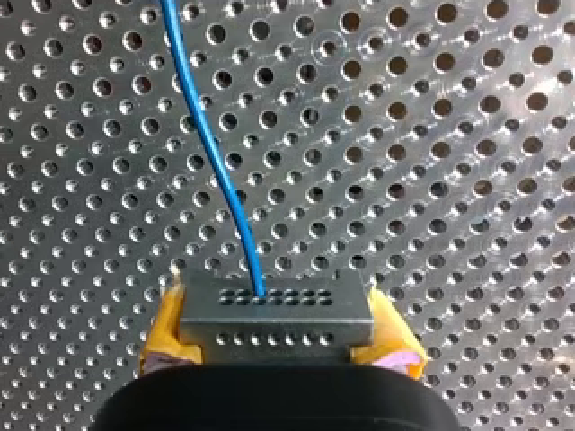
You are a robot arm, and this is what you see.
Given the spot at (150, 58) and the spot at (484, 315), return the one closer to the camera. the spot at (150, 58)
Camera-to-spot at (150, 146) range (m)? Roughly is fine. around 0.27 m
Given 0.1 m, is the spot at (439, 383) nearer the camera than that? no
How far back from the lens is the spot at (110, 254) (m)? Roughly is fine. around 0.30 m
